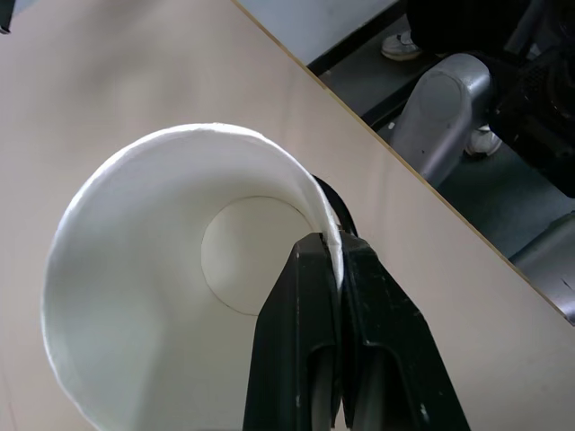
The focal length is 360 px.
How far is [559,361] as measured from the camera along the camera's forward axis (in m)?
0.22

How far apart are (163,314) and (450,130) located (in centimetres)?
40.7

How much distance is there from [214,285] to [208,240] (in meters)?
0.02

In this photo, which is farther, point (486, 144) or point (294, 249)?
point (486, 144)

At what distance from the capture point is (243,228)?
146mm

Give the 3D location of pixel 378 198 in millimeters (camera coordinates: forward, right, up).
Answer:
(282, 73, 14)

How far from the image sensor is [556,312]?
0.23 meters

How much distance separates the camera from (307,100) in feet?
1.07

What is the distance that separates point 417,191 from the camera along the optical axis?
277mm

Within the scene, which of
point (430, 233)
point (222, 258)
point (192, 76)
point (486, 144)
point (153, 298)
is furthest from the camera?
point (486, 144)

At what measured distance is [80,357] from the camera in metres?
0.08

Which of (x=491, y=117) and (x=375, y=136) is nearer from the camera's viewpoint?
(x=375, y=136)

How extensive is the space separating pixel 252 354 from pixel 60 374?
0.154ft

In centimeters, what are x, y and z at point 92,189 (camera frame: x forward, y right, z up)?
(7.7, -4.3, 0.6)

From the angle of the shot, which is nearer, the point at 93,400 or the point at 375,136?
the point at 93,400

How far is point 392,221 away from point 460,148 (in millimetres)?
228

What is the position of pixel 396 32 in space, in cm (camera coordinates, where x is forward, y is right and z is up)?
(108.7, 33.8, 57.3)

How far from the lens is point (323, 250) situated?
76 millimetres

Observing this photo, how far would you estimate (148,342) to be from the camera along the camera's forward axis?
0.335 feet

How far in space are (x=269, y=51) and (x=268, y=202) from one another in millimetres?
270

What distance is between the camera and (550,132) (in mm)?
369

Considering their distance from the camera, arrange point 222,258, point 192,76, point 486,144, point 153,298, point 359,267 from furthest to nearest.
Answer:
point 486,144 > point 192,76 > point 222,258 > point 153,298 > point 359,267

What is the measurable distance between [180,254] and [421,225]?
0.20 metres
